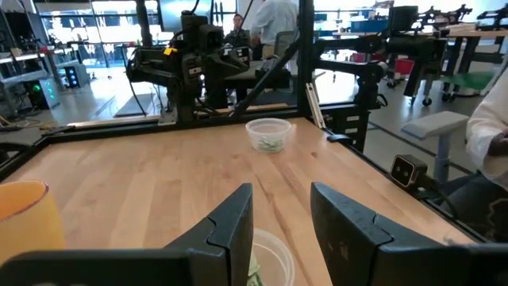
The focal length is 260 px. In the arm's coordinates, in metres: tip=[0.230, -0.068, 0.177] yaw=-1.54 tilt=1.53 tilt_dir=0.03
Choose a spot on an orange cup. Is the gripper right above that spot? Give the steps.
Orange cup: pixel (30, 223)
Where the gripper would land: below the image
Gap right in the image ≈ -0.242 m
Gap up in the image ≈ 0.112 m
Image right, in the arm's axes = (cos(yaw), sin(yaw)) = (cos(-1.54), sin(-1.54)) = (0.031, -1.000)
Image up, in the arm's axes = (-sin(yaw), cos(yaw)) = (1.000, 0.031)
Move = gap right × image right + gap up × image up = -0.242 × (0.031, -1.000) + 0.112 × (1.000, 0.031) = (0.104, 0.245) m
Target = tip + move = (0.230, -0.068) + (0.104, 0.245) = (0.334, 0.177) m
Distance to move = √(0.104² + 0.245²) = 0.266 m
Lined up (within 0.02 m)? 0.266 ≥ 0.02, so no
